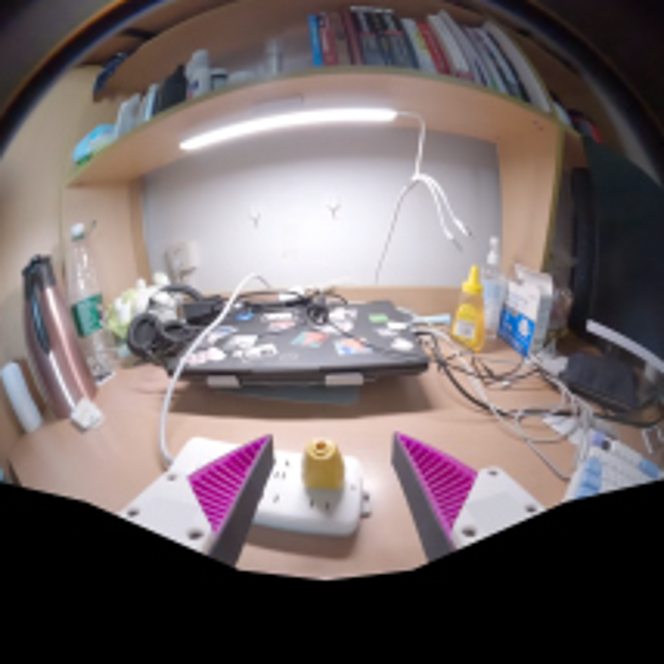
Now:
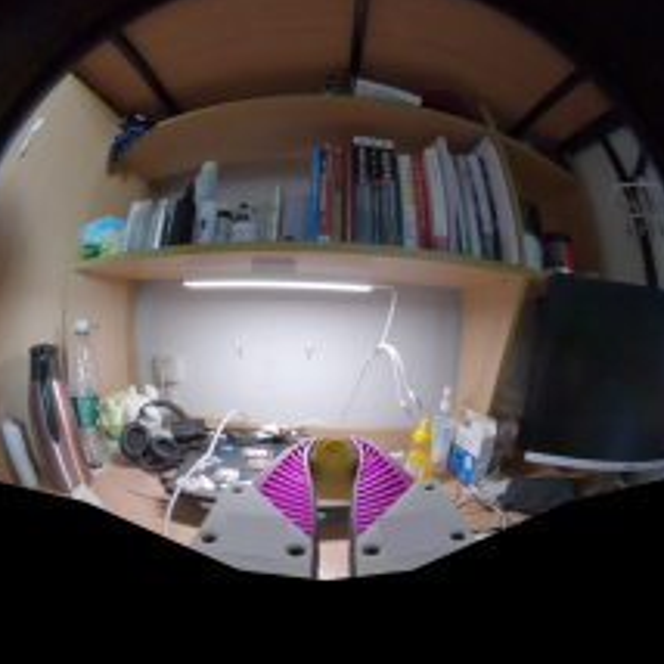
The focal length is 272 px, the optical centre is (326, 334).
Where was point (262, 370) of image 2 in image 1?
[283, 237]
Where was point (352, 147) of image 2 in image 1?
[349, 12]
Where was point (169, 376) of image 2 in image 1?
[183, 265]
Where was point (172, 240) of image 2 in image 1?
[163, 106]
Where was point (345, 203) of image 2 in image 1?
[351, 45]
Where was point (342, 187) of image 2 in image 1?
[346, 36]
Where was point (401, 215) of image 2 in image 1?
[416, 56]
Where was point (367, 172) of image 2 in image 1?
[370, 25]
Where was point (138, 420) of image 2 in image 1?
[146, 311]
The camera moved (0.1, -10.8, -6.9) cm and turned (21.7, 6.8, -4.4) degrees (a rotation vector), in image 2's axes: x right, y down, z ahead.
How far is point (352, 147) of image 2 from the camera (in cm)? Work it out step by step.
In image 1: (349, 12)
Lens distortion: too large to triangulate
Depth by eye ≈ 44.4 cm
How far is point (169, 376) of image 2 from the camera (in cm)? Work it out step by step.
In image 1: (183, 265)
Lens distortion: too large to triangulate
Depth by eye ≈ 76.7 cm
